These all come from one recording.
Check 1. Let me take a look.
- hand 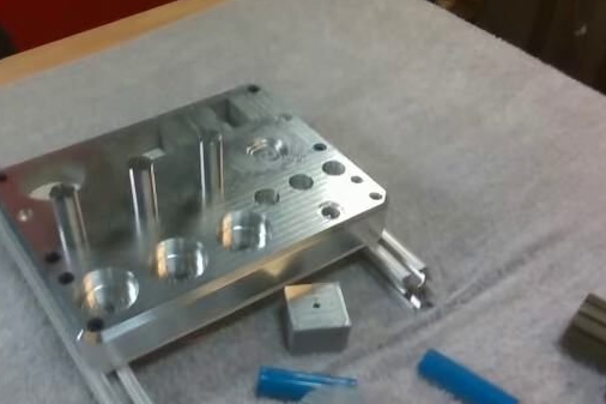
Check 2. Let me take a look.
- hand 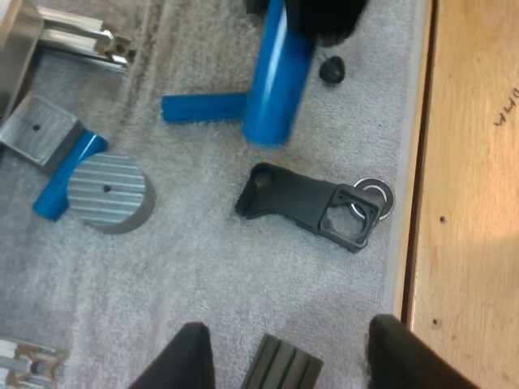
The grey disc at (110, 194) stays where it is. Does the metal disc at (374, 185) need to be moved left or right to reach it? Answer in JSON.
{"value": "left"}
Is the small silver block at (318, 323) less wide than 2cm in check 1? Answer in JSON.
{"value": false}
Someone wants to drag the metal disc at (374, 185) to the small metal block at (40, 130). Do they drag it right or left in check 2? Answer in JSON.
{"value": "left"}
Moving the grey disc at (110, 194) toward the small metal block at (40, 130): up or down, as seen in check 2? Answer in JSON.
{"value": "up"}
